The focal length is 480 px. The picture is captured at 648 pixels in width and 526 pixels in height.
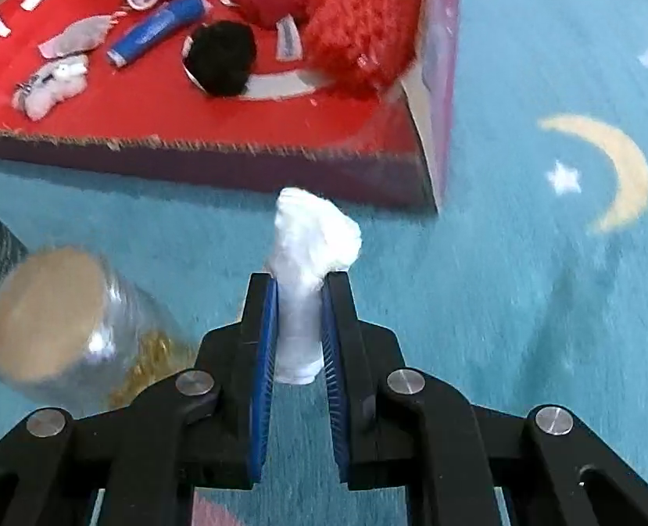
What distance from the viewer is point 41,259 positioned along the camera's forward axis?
0.104 meters

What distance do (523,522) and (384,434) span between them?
0.029 m

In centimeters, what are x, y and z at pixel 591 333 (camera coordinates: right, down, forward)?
(9.0, 2.8, 14.6)

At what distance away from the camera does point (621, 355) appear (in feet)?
0.456

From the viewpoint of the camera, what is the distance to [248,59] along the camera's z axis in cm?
23.3

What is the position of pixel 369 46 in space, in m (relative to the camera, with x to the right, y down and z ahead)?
(0.021, -0.096, 0.199)

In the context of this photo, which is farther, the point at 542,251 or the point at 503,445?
the point at 542,251

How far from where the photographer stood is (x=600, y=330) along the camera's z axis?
0.145 m

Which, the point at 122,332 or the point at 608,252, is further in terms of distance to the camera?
the point at 608,252

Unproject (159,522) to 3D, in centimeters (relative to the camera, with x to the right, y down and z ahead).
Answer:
(-2.1, 3.6, 5.5)

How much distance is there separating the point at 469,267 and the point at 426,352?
1.41 inches

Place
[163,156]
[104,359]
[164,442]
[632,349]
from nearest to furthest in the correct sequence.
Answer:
[164,442] → [104,359] → [632,349] → [163,156]

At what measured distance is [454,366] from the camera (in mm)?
152

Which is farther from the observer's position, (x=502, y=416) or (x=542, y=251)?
(x=542, y=251)

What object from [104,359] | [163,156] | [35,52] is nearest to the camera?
[104,359]

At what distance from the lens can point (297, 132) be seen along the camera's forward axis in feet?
0.712

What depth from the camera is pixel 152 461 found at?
0.065m

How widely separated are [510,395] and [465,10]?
8.94 inches

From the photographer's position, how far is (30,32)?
0.312 meters

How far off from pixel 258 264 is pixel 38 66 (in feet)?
0.896

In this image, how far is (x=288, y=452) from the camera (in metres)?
0.147

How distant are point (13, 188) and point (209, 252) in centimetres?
14.9

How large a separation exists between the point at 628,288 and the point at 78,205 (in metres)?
0.249
